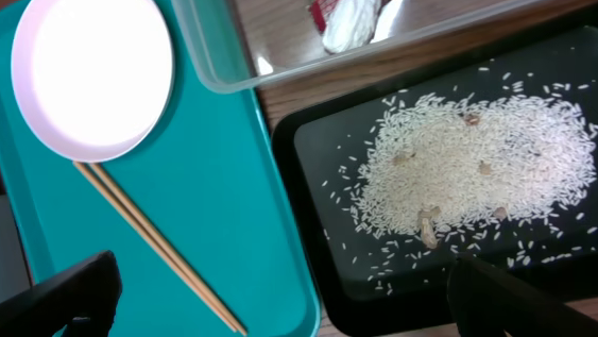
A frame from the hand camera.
Forward gap along the gripper's pointing direction between gripper tips and the teal tray seen at (x=199, y=178)? 22.1cm.
How far off is the black tray seen at (x=584, y=276) from whoever took this picture? Depth: 25.5cm.
sideways + vertical offset from gripper axis to the black tray seen at (x=584, y=276) Move 22.5cm right and 12.5cm down.
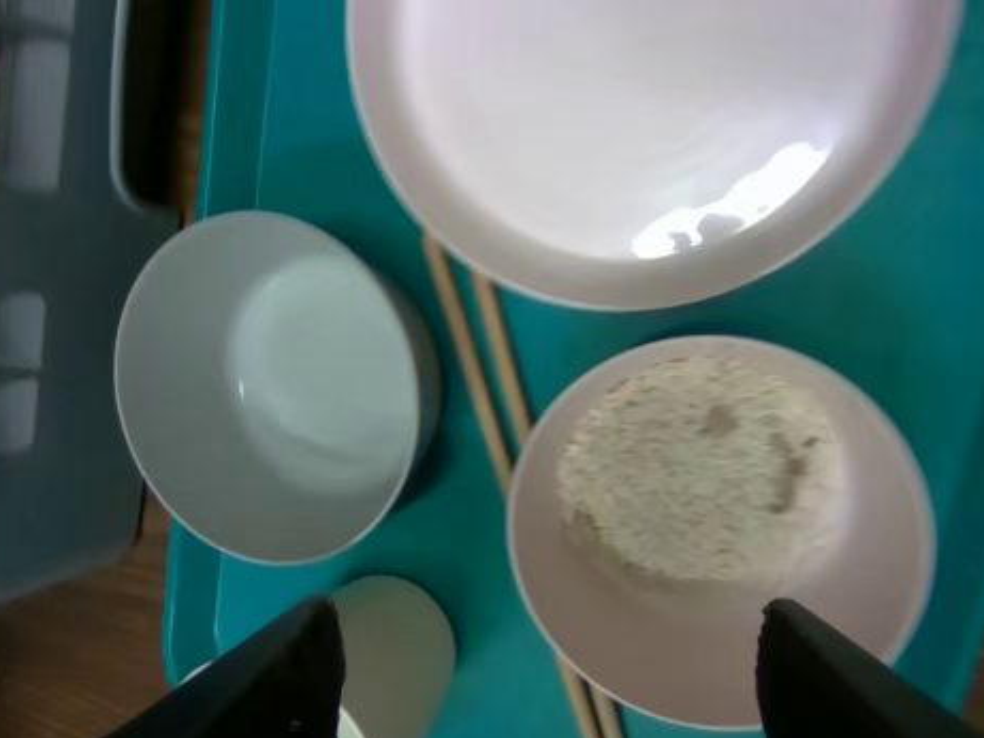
Forward gap along the gripper's pointing direction between gripper tips and the bowl seen at (x=276, y=353)? 18.5cm.
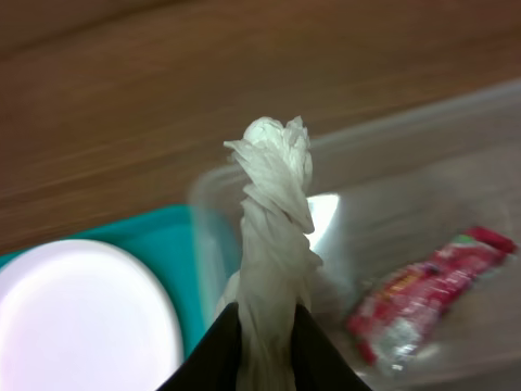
Forward gap along the gripper's pointing direction between gripper tips and the smaller plate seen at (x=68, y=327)? 14.5cm.
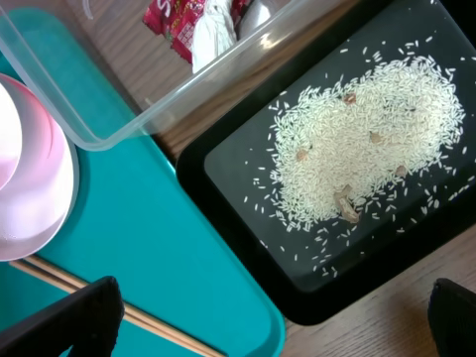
Forward gap along the gripper's pointing direction between gripper tips and the teal tray seen at (x=136, y=236)? 19.8cm.
